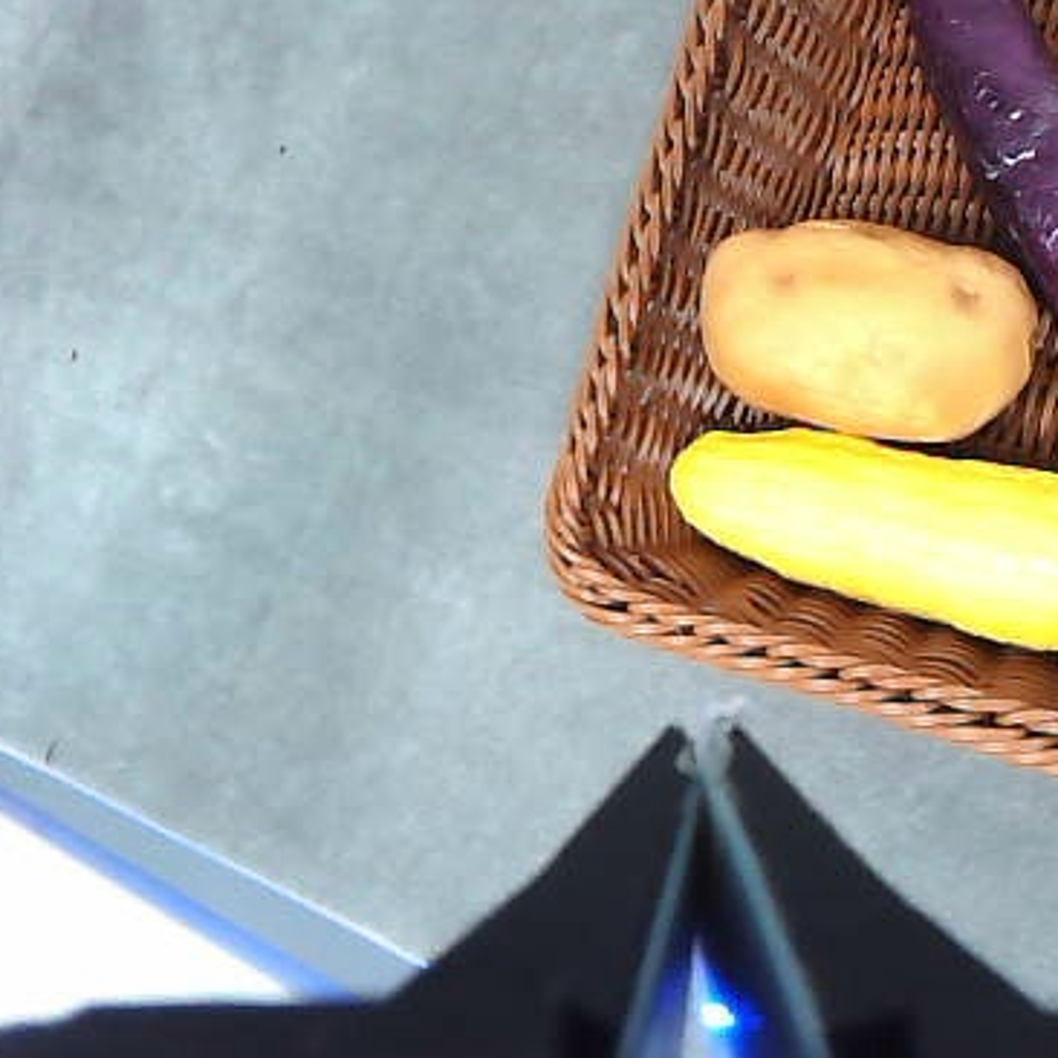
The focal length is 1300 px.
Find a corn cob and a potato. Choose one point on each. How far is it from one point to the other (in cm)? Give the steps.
Corn cob: pixel (914, 539), depth ≈ 33.7 cm
Potato: pixel (868, 330), depth ≈ 33.3 cm
Difference across the image ≈ 5.5 cm
Depth difference = 33.7 - 33.3 = 0.4 cm
Distance = √(difference across the image² + depth difference²) = √(5.5² + 0.4²) = 5.5 cm
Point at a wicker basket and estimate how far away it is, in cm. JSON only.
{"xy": [643, 365], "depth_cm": 37.4}
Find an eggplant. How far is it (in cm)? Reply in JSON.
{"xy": [1036, 117], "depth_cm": 34.4}
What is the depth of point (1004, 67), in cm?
35.1
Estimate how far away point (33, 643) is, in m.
0.516
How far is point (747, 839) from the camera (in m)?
0.101
